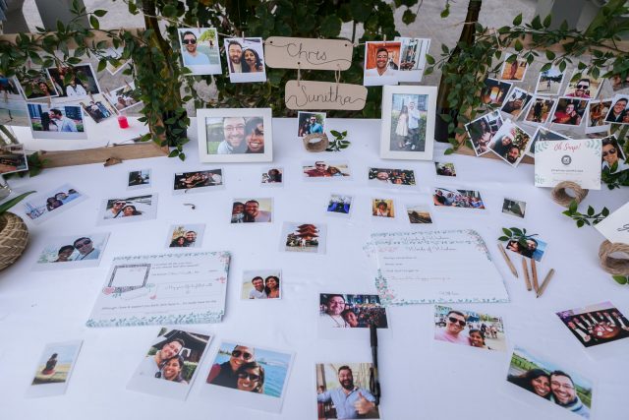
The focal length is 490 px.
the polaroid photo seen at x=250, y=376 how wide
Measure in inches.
Just about 4.1 in.
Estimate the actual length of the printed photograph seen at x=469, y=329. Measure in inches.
Maybe 4.2 in.
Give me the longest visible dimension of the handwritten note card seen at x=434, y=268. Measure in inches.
close to 8.4 in
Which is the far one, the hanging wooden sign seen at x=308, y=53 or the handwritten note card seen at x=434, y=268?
I think the hanging wooden sign.
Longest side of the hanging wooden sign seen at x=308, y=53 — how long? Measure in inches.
Somewhere around 6.8 in.
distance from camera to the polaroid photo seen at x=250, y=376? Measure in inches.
I'd estimate 25.7 in.
